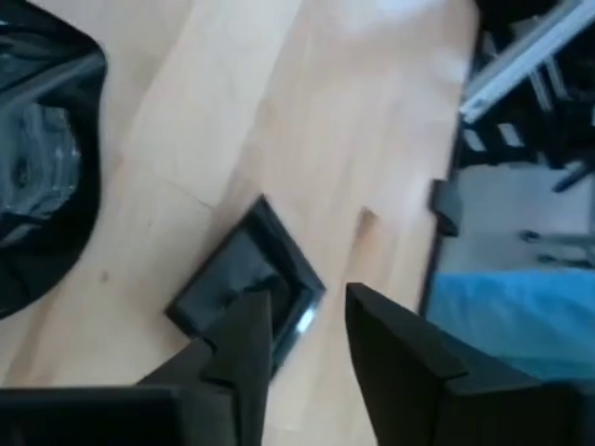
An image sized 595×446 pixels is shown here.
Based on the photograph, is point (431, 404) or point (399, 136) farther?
point (399, 136)

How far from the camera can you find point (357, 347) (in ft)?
0.315

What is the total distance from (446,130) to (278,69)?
18.8 centimetres

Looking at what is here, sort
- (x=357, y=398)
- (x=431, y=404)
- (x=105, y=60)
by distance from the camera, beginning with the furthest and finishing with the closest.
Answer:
(x=357, y=398)
(x=105, y=60)
(x=431, y=404)

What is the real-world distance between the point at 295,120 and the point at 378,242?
0.095 metres

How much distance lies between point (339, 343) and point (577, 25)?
0.327m

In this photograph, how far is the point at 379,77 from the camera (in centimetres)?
25.6

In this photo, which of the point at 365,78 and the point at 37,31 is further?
the point at 365,78

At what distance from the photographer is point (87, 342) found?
123mm

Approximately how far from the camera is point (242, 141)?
17.3cm

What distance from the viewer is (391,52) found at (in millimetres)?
267

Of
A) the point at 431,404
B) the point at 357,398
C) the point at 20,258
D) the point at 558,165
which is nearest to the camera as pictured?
the point at 431,404

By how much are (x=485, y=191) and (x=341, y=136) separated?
2.956 metres

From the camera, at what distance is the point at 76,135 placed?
120 millimetres

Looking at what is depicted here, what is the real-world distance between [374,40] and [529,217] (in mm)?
3669

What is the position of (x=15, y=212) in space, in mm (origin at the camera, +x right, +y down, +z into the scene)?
(-80, -3, 108)

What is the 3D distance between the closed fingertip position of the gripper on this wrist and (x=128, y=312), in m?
0.066

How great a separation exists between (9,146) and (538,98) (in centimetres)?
51.1

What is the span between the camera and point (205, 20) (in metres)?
0.160

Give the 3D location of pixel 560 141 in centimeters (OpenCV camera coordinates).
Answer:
(32.1, -9.9, 51.4)

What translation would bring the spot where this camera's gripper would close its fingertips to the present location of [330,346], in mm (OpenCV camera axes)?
(15, 45, 102)

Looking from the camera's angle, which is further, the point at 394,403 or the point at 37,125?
the point at 37,125

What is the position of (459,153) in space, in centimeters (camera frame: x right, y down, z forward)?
(13.4, -5.8, 34.5)

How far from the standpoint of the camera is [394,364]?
0.075 meters

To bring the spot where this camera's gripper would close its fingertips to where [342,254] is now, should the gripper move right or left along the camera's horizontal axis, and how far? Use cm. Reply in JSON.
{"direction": "right", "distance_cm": 2.3}

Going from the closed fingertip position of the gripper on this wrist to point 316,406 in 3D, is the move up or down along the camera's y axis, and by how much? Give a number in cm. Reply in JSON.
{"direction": "down", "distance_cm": 7.3}

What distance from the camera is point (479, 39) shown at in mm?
381
